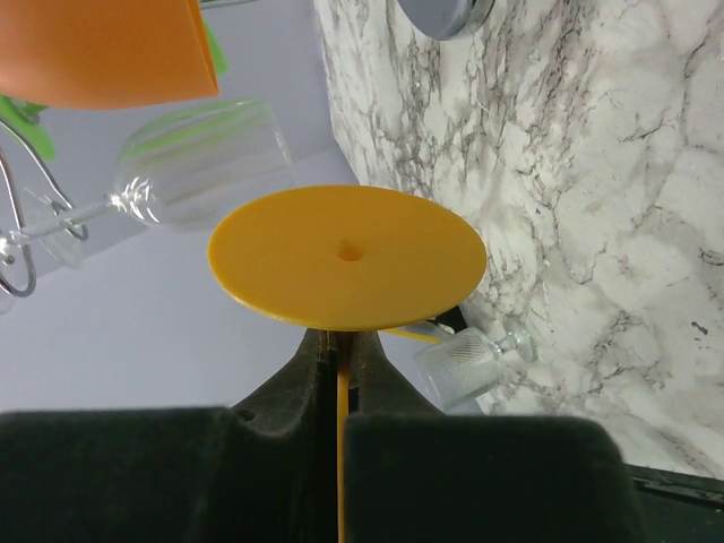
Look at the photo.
the surface at 160,31 z-depth: 0.160 meters
true distance the surface at 57,439 to the surface at 401,362: 0.852 meters
the surface at 515,84 z-depth: 0.299 meters
which nearer the surface at 270,272 or the surface at 57,439: The surface at 57,439
depth of the surface at 89,402: 0.857 meters
